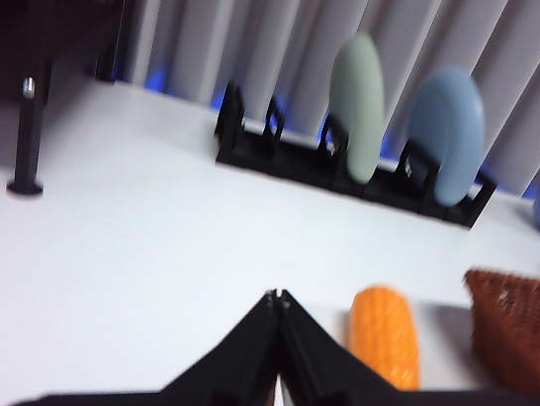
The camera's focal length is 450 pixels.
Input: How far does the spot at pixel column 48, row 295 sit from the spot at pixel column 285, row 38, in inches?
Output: about 23.4 inches
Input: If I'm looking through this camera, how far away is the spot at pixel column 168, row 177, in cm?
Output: about 51.3 centimeters
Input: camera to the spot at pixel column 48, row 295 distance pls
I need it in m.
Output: about 0.307 meters
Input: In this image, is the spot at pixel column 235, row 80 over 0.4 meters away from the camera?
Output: yes
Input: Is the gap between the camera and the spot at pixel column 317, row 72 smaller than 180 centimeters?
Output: yes
